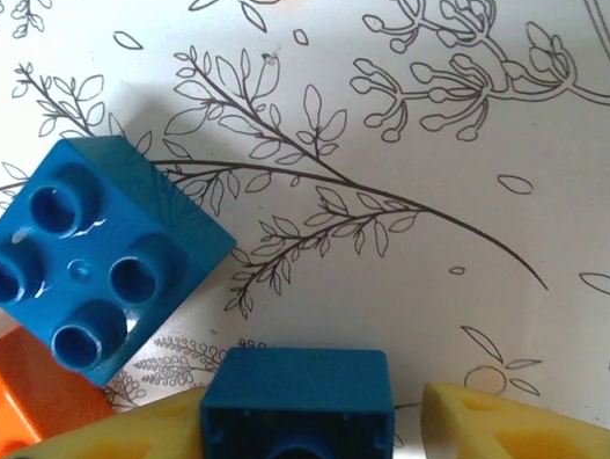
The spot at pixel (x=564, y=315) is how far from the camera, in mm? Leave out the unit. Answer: 88
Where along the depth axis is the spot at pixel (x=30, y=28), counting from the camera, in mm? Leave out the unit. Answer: 86
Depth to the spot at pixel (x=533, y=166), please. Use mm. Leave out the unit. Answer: 82
